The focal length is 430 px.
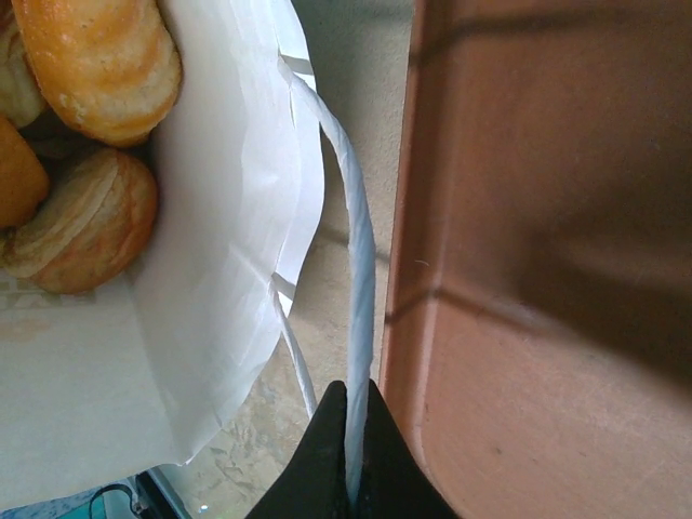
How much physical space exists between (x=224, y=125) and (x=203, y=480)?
0.874 ft

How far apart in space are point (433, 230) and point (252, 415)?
0.165 meters

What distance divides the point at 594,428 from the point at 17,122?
0.755 ft

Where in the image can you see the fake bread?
(103, 54)

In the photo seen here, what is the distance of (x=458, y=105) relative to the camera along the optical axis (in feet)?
0.354

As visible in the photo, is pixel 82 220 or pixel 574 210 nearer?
pixel 574 210

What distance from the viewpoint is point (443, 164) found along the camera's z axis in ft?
0.374

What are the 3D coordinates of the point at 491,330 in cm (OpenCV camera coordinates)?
(3.9, 2.0, 11.4)

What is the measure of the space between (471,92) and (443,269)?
4.8cm

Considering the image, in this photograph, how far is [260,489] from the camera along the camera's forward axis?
244 mm

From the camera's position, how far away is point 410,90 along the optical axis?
0.373ft

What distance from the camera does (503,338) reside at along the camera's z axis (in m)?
0.112

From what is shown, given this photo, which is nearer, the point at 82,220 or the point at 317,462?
the point at 317,462

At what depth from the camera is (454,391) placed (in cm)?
12.7

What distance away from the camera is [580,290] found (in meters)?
0.096

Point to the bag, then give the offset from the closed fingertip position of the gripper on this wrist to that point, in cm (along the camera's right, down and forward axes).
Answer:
(227, 205), offset (-5.0, -5.4, 7.9)

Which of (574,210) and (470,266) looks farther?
(470,266)

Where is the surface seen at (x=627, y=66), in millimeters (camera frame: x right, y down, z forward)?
(55, -37, 81)

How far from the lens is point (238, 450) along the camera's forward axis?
0.254 metres
